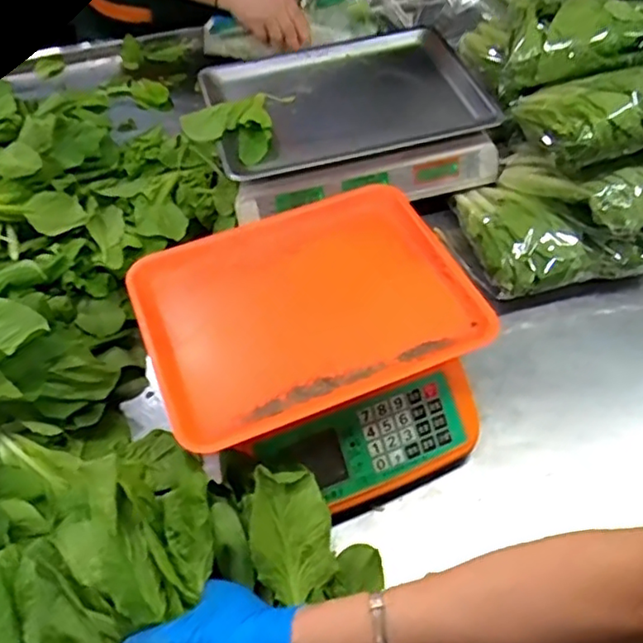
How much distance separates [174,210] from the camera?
32.08 inches

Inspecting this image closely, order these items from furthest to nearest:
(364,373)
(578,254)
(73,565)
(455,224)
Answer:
(455,224) → (578,254) → (364,373) → (73,565)

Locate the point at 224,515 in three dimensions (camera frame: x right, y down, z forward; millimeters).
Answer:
(-76, 152, 491)

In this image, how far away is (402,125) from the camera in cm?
80.8

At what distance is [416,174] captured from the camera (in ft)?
2.626

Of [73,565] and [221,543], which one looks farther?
[221,543]

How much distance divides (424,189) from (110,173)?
0.440 metres

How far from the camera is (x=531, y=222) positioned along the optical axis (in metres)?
0.734

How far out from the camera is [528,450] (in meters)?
0.667

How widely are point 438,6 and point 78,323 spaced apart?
2.738ft

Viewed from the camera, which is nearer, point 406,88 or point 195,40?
point 406,88

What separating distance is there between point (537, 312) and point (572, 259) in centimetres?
7.2

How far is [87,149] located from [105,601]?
2.043 ft

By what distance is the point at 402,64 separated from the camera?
0.895m

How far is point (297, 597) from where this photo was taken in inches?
19.04

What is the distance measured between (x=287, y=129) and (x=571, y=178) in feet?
1.146

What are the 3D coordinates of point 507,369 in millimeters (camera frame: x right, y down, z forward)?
(202, 52, 680)

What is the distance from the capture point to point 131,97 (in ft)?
3.414

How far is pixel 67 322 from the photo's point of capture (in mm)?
702

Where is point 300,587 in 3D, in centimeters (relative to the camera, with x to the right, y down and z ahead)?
(-1.6, 20.6, 48.5)

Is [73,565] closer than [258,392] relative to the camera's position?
Yes

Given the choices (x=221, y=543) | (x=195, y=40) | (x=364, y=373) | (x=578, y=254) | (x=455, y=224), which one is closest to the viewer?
(x=221, y=543)

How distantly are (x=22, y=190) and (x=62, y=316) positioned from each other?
0.539 feet
